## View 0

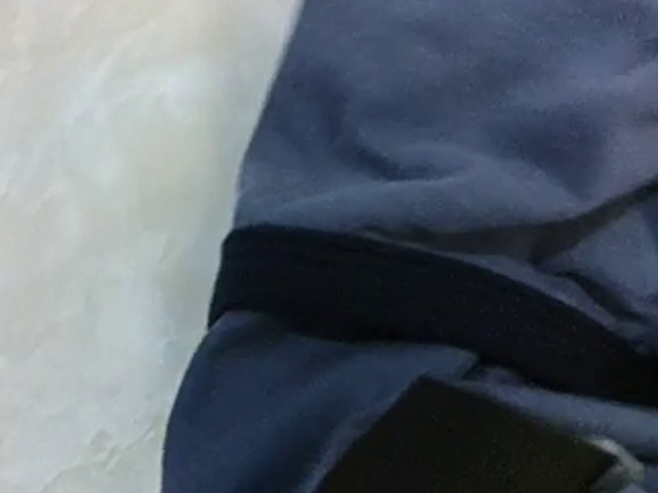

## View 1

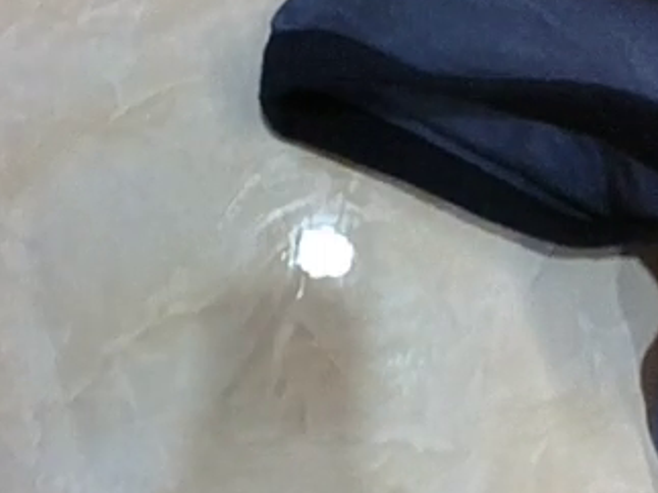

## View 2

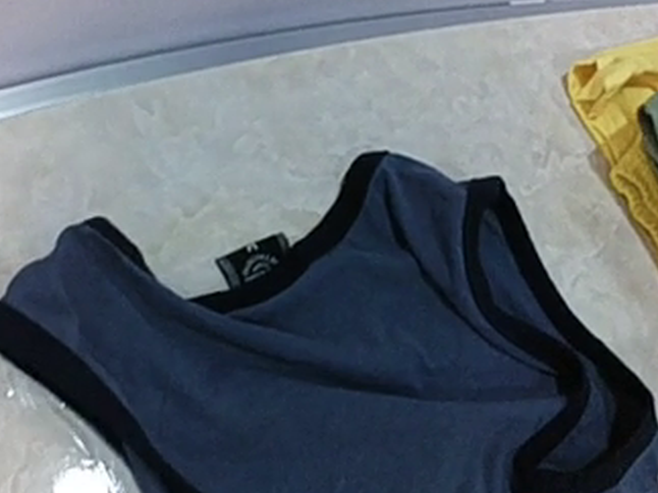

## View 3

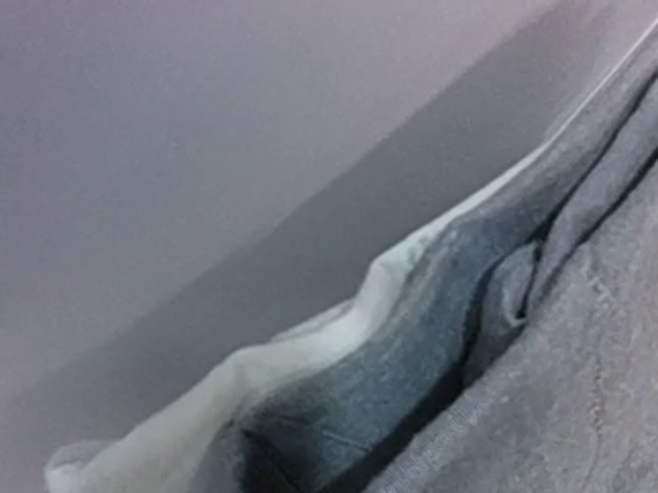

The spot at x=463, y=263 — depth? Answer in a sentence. The spot at x=463, y=263 lies at roughly 12.3 centimeters from the camera.
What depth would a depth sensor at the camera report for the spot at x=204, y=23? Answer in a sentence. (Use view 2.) The estimated depth of the spot at x=204, y=23 from the camera is 40.1 centimeters.
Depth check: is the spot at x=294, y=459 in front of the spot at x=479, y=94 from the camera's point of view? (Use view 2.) yes
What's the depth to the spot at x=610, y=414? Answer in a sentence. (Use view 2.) The camera is separated from the spot at x=610, y=414 by 38.4 centimeters.
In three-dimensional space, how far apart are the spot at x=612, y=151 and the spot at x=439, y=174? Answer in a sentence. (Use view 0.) The 3D distance between the spot at x=612, y=151 and the spot at x=439, y=174 comes to 3.7 centimeters.
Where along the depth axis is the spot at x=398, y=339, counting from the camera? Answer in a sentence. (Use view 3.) Seen from the camera, the spot at x=398, y=339 lies at a depth of 11.8 centimeters.
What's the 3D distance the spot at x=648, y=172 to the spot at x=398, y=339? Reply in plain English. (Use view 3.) Straight-line distance, the spot at x=648, y=172 to the spot at x=398, y=339: 6.3 centimeters.
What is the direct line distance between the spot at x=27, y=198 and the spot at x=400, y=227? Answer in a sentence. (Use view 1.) A string stretched from the spot at x=27, y=198 to the spot at x=400, y=227 would measure 9.7 centimeters.
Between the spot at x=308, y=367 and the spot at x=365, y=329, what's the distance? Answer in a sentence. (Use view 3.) The spot at x=365, y=329 lies at a distance from the spot at x=308, y=367 of about 1.2 centimeters.
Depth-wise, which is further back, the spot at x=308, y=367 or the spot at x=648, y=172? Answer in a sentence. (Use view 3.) Comparing how far the spot at x=308, y=367 and the spot at x=648, y=172 are from the camera, the farther is the spot at x=648, y=172.
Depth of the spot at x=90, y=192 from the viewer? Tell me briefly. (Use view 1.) The spot at x=90, y=192 is at a depth of 17.0 centimeters.
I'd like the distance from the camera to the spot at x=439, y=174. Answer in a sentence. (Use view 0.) In camera coordinates, the spot at x=439, y=174 has a depth of 13.7 centimeters.
